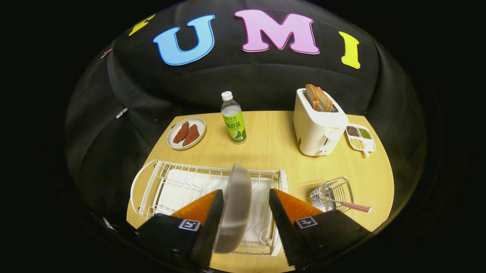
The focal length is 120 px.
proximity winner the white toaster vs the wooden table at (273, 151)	The white toaster
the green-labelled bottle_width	57 mm
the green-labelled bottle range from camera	355 mm
